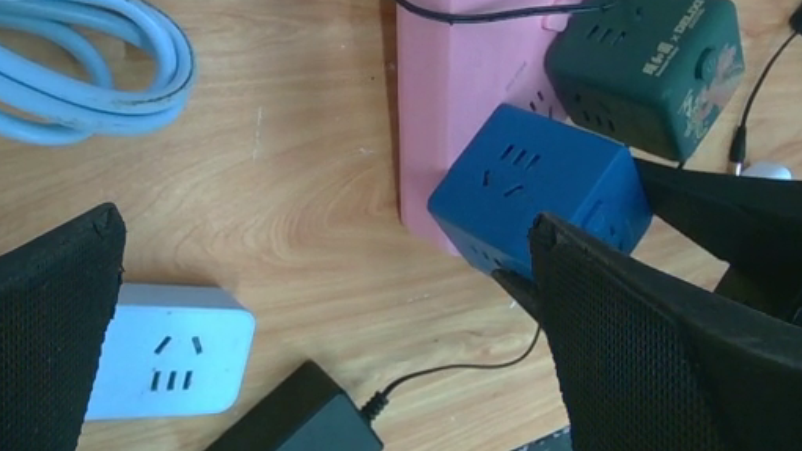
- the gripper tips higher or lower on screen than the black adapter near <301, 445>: Higher.
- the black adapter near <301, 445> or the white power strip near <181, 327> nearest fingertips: The white power strip.
